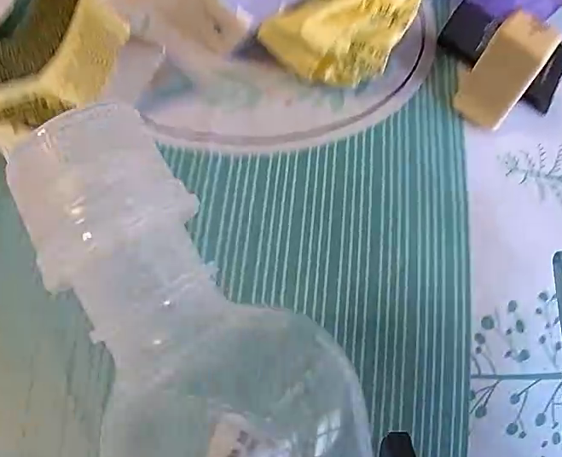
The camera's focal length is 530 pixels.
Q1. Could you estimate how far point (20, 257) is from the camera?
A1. 20.0 cm.

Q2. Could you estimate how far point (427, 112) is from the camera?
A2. 24.1 cm.

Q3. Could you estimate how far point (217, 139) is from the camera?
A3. 22.6 cm.

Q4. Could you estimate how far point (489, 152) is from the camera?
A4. 23.5 cm.

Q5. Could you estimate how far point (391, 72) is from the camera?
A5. 24.9 cm.

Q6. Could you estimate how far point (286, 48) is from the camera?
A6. 21.7 cm.

